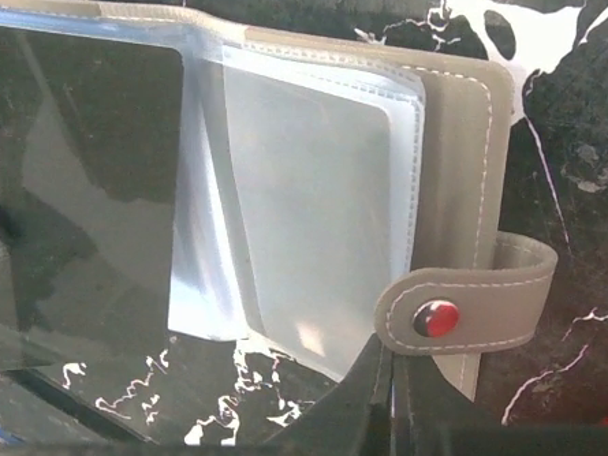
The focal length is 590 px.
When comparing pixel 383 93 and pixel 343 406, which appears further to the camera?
pixel 383 93

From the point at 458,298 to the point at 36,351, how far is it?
10.8 centimetres

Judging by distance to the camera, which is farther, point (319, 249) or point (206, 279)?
point (206, 279)

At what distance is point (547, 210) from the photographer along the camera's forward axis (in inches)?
5.05

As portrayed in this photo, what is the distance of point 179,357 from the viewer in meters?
0.23

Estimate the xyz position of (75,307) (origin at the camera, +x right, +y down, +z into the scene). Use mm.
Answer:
(-56, 20, 157)

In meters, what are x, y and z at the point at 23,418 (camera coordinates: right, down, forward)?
(-0.151, 0.105, 0.344)

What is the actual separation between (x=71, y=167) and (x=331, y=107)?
0.06 metres

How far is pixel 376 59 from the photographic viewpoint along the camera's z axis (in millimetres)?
115

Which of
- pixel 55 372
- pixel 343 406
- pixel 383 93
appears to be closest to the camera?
pixel 343 406

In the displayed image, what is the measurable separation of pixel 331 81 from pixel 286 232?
43 millimetres

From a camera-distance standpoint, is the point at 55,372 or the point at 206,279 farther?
the point at 55,372

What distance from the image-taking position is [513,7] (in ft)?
0.36

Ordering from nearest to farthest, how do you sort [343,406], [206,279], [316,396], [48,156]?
[343,406], [48,156], [206,279], [316,396]

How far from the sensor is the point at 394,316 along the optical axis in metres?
0.11

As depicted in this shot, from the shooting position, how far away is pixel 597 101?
11.1cm

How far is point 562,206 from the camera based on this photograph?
0.13 meters

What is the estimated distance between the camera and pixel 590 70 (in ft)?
0.36

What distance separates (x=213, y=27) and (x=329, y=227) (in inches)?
2.00

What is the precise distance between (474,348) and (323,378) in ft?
0.30

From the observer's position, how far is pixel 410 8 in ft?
0.40

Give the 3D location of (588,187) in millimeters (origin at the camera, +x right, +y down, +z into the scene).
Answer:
(61, -9, 121)

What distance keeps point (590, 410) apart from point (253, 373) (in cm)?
11.7
